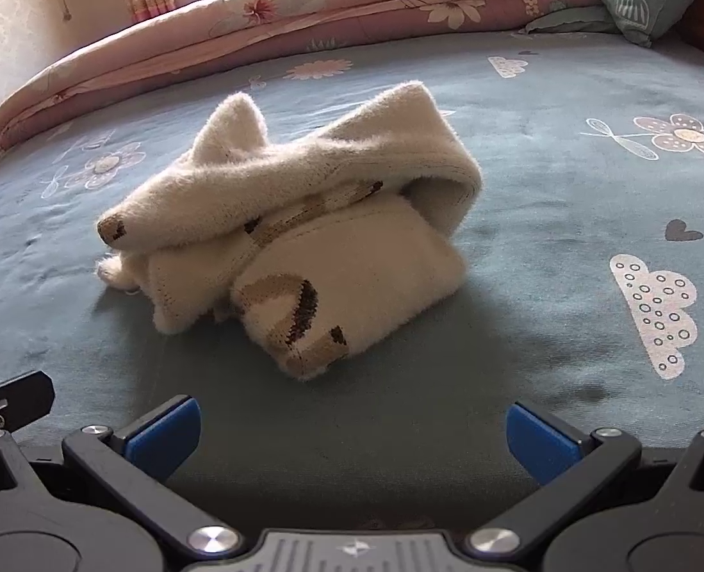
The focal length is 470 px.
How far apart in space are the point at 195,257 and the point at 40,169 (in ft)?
2.791

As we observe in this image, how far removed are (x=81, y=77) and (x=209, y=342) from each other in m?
1.195

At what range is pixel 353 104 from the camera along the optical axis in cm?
73.8

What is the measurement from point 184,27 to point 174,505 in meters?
1.285

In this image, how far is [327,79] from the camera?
2.870ft

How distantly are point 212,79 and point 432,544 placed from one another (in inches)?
48.02

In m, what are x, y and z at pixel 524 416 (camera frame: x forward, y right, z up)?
(0.117, 0.046, -0.034)

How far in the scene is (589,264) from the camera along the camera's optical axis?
0.369m

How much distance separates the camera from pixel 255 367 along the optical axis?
13.89 inches

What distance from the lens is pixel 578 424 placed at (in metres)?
0.268

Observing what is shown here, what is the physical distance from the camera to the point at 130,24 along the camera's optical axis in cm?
228.5

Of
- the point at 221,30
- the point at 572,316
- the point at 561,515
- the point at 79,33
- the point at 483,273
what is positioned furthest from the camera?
the point at 79,33

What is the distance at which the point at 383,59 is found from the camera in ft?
3.032

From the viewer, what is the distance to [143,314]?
0.428 metres

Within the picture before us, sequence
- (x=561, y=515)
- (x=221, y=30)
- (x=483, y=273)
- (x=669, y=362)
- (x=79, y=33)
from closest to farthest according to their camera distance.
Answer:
(x=561, y=515)
(x=669, y=362)
(x=483, y=273)
(x=221, y=30)
(x=79, y=33)

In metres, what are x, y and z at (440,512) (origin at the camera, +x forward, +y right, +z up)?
(0.250, 0.051, -0.130)

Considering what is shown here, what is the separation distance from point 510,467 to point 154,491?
0.239 metres

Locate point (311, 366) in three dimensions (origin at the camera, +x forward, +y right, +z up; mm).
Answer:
(309, -27, -53)

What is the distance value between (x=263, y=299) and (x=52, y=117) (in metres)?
1.319

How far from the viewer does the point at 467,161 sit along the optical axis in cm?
34.8

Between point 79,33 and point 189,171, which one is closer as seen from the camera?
point 189,171

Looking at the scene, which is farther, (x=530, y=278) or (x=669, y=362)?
(x=530, y=278)

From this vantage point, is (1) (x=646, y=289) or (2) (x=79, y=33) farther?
(2) (x=79, y=33)
